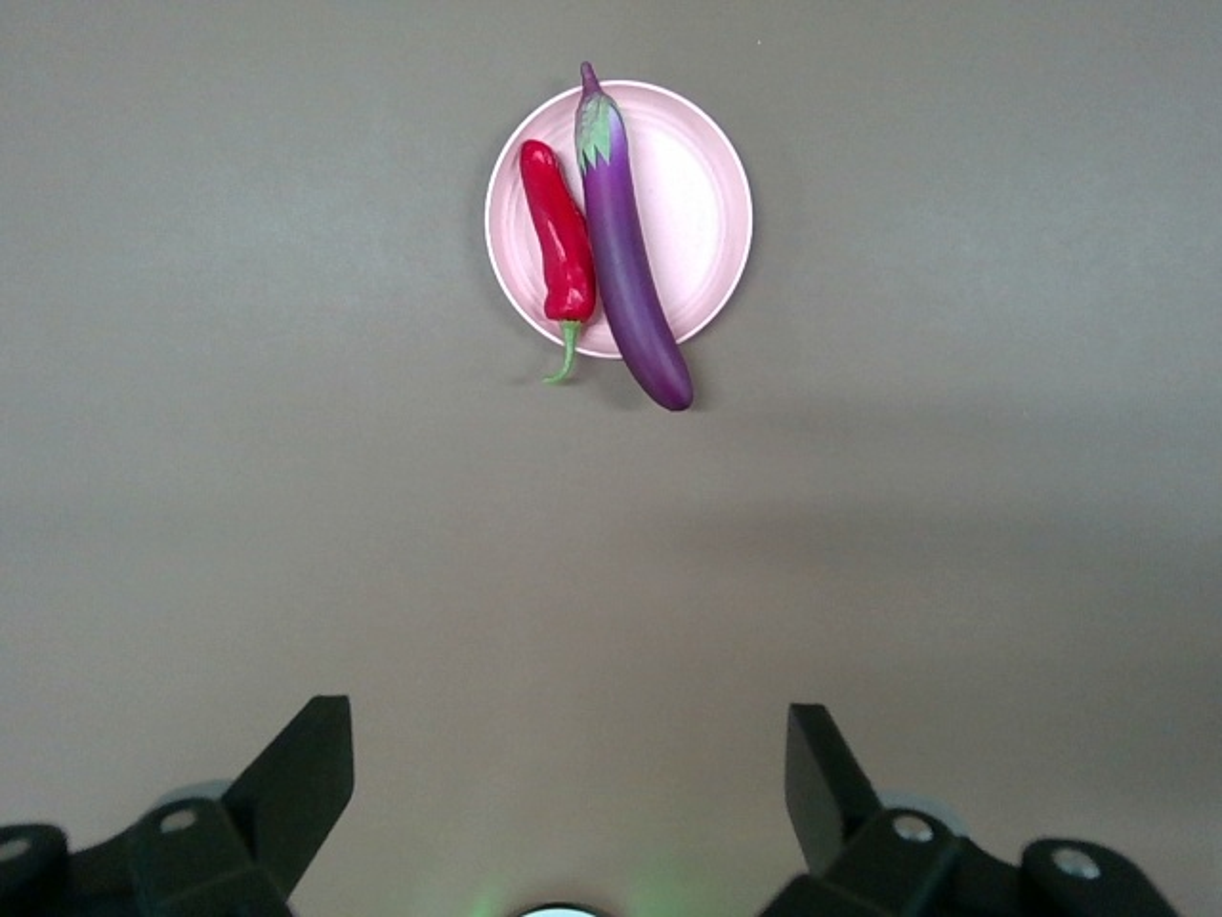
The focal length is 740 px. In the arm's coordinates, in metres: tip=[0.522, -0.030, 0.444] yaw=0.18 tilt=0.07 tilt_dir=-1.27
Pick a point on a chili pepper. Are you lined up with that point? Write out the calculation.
Chili pepper: at (558, 220)
Spot straight below the gripper: (600, 456)
Offset right in the image ≈ -0.026 m
Offset up in the image ≈ 0.181 m
Image right, in the arm's axes = (cos(yaw), sin(yaw)) = (cos(0.18), sin(0.18)) = (0.984, 0.179)
Image up, in the arm's axes = (-sin(yaw), cos(yaw)) = (-0.179, 0.984)
Move = offset right × image right + offset up × image up = -0.026 × (0.984, 0.179) + 0.181 × (-0.179, 0.984) = (-0.058, 0.173) m
Target = tip + move = (0.522, -0.030) + (-0.058, 0.173) = (0.464, 0.143) m
Length of the move = √((-0.058)² + 0.173²) = 0.182 m
Lined up (within 0.02 m)? 0.182 ≥ 0.02, so no
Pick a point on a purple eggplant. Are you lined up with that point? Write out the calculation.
Purple eggplant: at (634, 314)
Spot straight below the gripper: (600, 456)
Offset right in the image ≈ 0.028 m
Offset up in the image ≈ 0.111 m
Image right, in the arm's axes = (cos(yaw), sin(yaw)) = (cos(0.18), sin(0.18)) = (0.984, 0.179)
Image up, in the arm's axes = (-sin(yaw), cos(yaw)) = (-0.179, 0.984)
Move = offset right × image right + offset up × image up = 0.028 × (0.984, 0.179) + 0.111 × (-0.179, 0.984) = (0.008, 0.114) m
Target = tip + move = (0.522, -0.030) + (0.008, 0.114) = (0.530, 0.084) m
Length of the move = √(0.008² + 0.114²) = 0.114 m
Lined up (within 0.02 m)? 0.114 ≥ 0.02, so no
